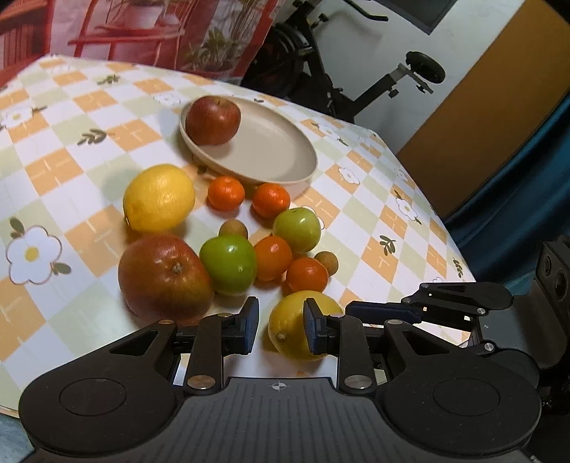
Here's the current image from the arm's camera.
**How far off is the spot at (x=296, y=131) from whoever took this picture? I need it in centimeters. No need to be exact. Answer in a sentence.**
The spot at (x=296, y=131) has a depth from the camera of 39 cm.

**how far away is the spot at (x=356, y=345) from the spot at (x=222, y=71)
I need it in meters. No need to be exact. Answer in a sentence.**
distance from the spot at (x=222, y=71) to the spot at (x=356, y=345) is roughly 1.34 m

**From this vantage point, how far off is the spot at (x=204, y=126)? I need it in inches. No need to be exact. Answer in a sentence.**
Along the camera's viewing axis, the spot at (x=204, y=126) is 11 in out.

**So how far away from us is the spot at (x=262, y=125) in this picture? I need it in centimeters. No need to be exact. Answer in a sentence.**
The spot at (x=262, y=125) sits 39 cm from the camera.

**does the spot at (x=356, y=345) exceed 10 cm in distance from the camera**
No

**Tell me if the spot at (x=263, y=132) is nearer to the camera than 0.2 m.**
No

